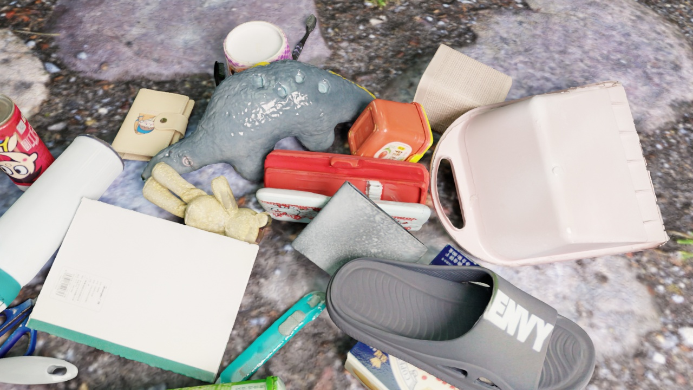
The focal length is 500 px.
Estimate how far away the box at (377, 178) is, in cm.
58.8
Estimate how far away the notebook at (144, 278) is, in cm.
53.5
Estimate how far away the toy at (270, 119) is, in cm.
63.5
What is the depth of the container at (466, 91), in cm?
69.5
